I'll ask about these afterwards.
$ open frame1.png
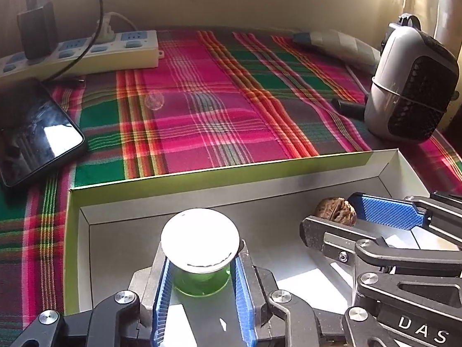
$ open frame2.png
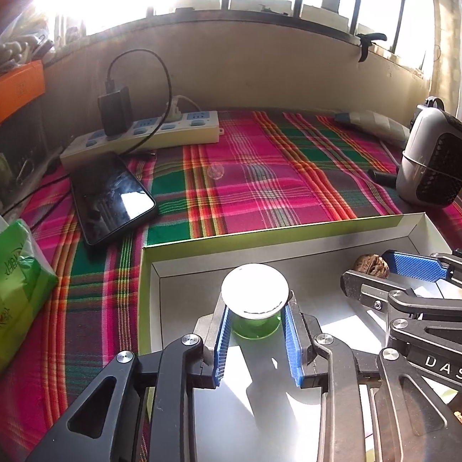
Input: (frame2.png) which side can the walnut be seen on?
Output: right
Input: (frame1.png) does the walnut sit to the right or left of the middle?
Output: right
